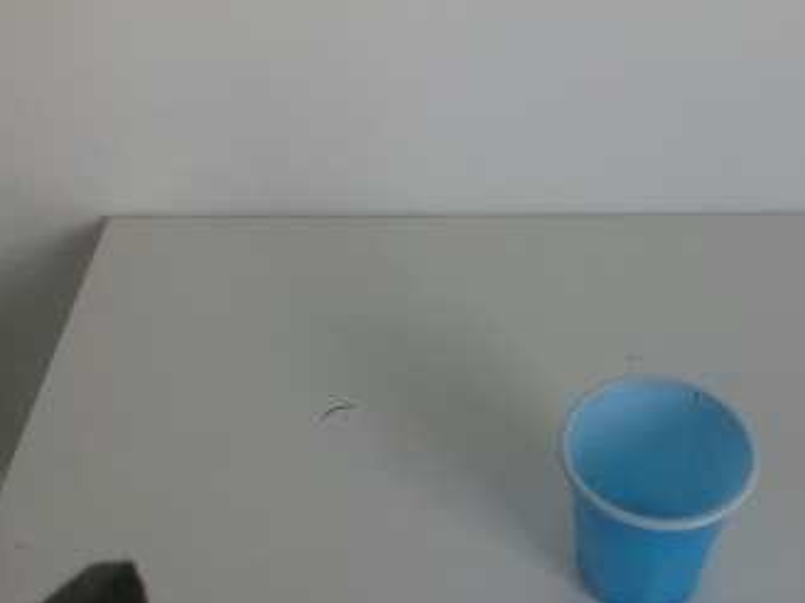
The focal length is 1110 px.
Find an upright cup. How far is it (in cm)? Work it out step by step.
Location: (658, 493)
Edges: (586, 587), (694, 389)
Size in pixels = √((694 − 586)² + (587 − 389)²) = 226 px
Actual size ≈ 9.0 cm
Distance = focal length × actual size ÷ size in pixels = 1110 × 9.0 ÷ 226 = 44.2 cm
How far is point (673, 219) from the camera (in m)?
0.639
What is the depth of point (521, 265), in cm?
60.8
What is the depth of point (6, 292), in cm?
68.2
